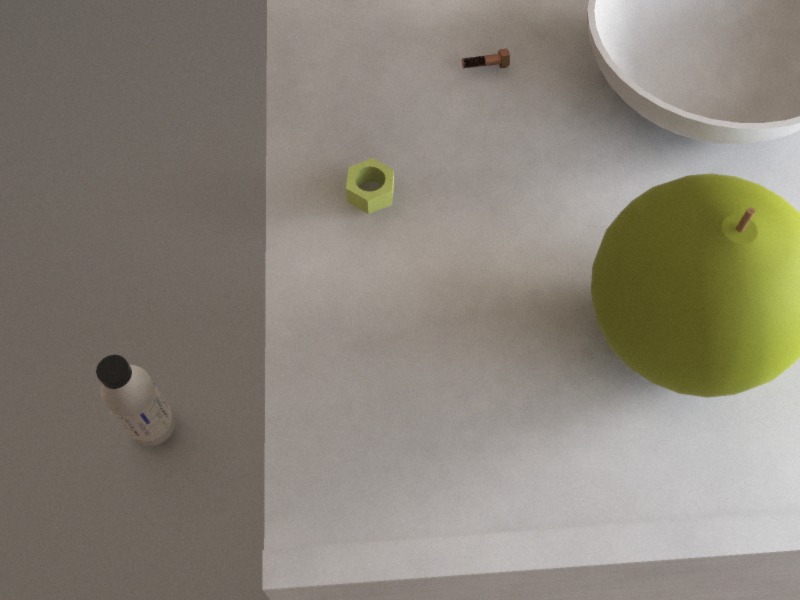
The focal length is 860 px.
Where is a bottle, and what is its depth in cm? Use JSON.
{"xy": [135, 401], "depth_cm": 83.7}
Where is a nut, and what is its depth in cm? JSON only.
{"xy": [370, 174], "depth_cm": 36.9}
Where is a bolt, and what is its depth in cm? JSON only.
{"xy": [488, 60], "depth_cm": 39.9}
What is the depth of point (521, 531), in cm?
30.0
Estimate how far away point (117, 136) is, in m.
1.135
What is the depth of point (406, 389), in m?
0.326
